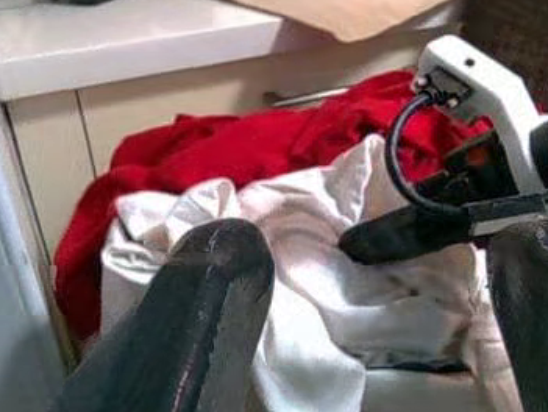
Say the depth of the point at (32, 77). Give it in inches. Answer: 21.6 in
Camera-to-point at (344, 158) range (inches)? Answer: 16.1 in
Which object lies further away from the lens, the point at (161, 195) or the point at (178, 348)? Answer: The point at (161, 195)
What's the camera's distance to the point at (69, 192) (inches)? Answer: 24.0 in
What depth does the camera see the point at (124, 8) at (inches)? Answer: 26.6 in
